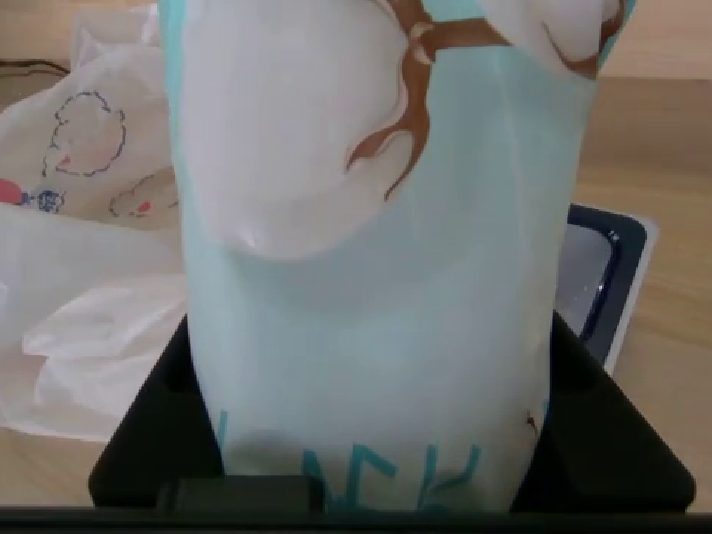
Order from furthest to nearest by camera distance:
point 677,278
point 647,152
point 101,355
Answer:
1. point 647,152
2. point 677,278
3. point 101,355

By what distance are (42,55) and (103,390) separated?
2.639 feet

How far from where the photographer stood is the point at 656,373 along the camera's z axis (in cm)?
24.5

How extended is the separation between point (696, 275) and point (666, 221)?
48 mm

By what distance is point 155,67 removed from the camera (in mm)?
390

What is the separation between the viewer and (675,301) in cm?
27.4

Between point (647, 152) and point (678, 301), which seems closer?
point (678, 301)

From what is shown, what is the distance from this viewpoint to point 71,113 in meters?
0.376

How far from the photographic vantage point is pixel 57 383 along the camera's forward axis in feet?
0.753

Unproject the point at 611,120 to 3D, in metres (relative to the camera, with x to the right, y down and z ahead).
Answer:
(0.212, -0.121, 0.409)

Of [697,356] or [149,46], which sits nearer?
[697,356]

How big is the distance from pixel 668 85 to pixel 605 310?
344mm

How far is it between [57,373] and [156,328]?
6.2 cm

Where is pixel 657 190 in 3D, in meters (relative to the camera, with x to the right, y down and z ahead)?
(0.208, -0.053, 0.343)

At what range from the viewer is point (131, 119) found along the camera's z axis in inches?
15.39

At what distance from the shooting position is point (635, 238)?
0.214 m

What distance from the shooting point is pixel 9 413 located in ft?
0.819

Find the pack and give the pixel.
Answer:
[373, 267]
